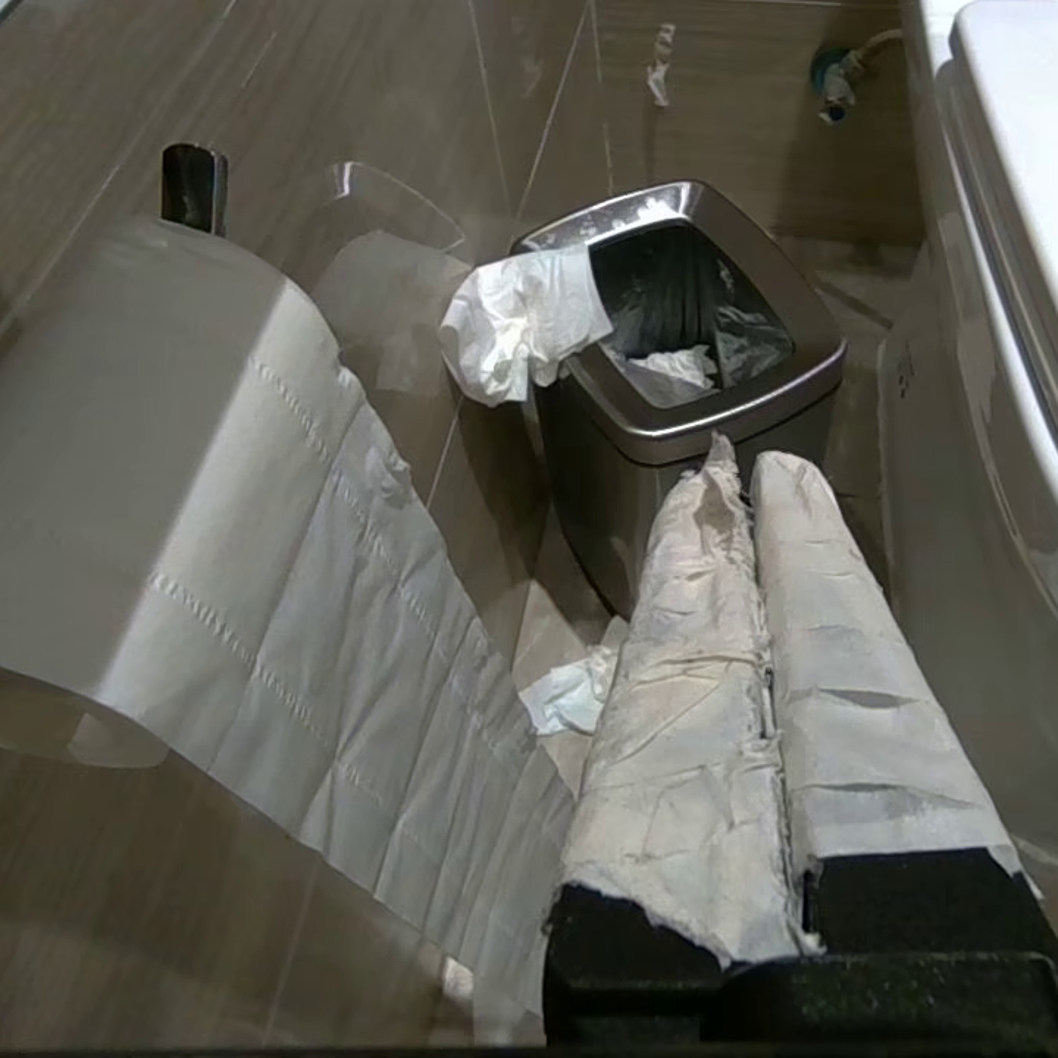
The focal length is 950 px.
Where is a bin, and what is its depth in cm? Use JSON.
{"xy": [682, 428], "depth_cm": 56.3}
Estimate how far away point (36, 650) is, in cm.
15.0
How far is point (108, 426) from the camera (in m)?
0.17
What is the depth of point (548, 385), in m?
0.62
